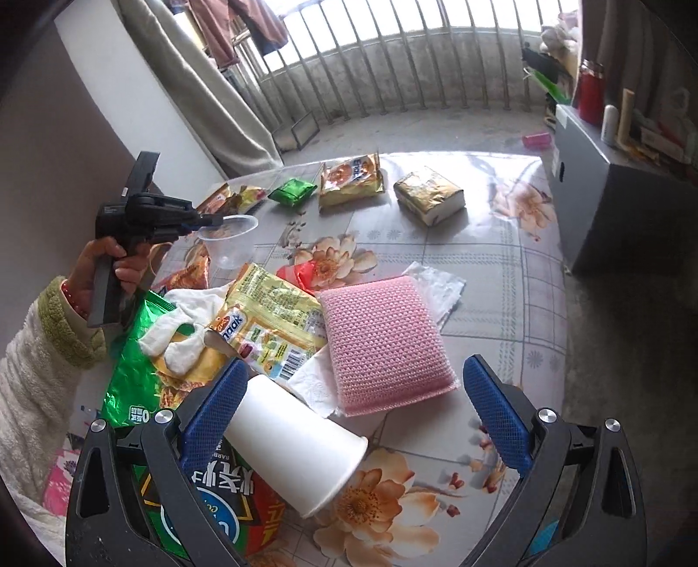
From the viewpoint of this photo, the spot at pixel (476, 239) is 26 cm away.
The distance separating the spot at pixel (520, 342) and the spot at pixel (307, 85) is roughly 213 cm.
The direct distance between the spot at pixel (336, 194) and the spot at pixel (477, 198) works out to 19 cm.
